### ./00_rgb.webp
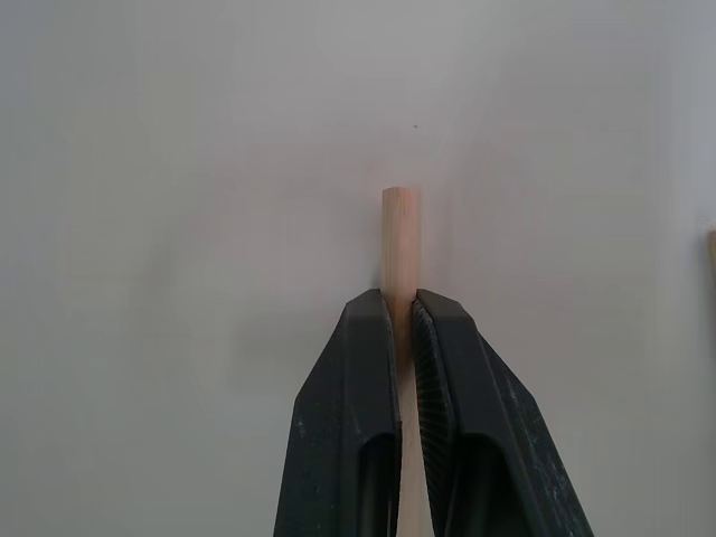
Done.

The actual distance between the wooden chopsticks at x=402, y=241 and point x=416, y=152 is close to 1.0 in.
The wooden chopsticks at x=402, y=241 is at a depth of 3.8 in.
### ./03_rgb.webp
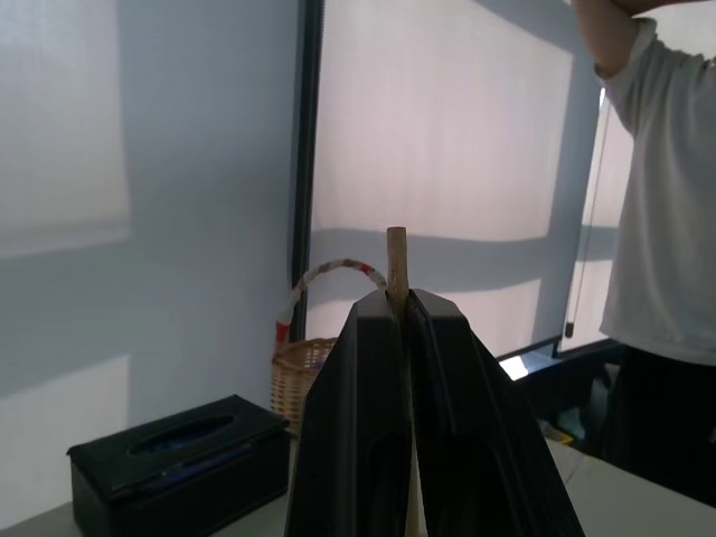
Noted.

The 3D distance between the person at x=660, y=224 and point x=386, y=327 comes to 38.1 in.
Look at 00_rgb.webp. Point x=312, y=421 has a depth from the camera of 2.5 in.
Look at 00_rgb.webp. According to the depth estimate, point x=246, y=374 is 4.1 in from the camera.
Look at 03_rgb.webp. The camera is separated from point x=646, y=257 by 33.9 in.
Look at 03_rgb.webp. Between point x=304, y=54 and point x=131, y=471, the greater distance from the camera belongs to point x=304, y=54.
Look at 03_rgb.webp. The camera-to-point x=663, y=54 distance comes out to 31.0 in.
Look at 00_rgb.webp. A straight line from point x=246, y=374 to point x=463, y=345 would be 2.2 in long.
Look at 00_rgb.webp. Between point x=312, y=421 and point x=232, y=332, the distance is 1.9 in.
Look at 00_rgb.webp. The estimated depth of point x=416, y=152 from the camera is 4.2 in.
